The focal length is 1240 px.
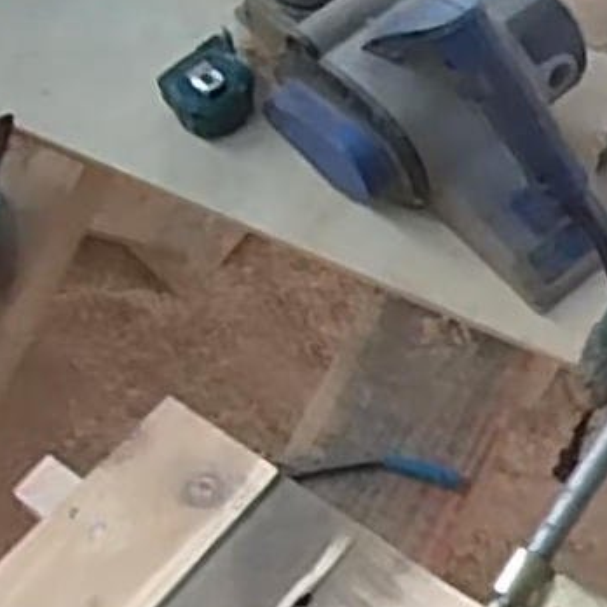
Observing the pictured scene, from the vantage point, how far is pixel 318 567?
0.49 metres

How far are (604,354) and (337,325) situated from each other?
919mm

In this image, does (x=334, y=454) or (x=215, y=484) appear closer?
(x=215, y=484)

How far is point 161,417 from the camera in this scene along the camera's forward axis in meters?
0.56

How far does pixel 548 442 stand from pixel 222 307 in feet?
1.32

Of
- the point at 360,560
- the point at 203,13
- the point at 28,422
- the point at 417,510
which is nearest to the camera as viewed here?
the point at 360,560

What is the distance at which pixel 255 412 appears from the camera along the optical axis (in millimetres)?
1380

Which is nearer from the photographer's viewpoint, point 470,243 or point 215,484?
point 215,484

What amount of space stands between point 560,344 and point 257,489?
0.34 m

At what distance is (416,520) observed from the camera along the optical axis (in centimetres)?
76.9

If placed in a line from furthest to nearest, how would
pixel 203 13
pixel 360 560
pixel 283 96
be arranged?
pixel 203 13, pixel 283 96, pixel 360 560

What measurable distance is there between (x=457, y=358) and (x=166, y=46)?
341 millimetres

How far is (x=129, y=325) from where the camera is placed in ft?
4.72

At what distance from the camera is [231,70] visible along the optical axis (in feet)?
2.92

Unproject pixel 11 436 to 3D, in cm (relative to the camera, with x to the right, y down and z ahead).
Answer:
(-32.5, 14.8, 138.7)

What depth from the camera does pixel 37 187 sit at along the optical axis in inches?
36.97

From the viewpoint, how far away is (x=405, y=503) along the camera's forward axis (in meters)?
0.78

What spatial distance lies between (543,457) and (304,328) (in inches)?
12.06

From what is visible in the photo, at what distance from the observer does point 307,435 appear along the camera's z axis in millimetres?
812

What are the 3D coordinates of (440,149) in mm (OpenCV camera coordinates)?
(89, -100, 797)

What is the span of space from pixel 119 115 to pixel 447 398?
324 mm

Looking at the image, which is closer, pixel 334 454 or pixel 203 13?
pixel 334 454

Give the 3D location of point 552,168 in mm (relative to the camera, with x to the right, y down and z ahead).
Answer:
(149, -81, 738)
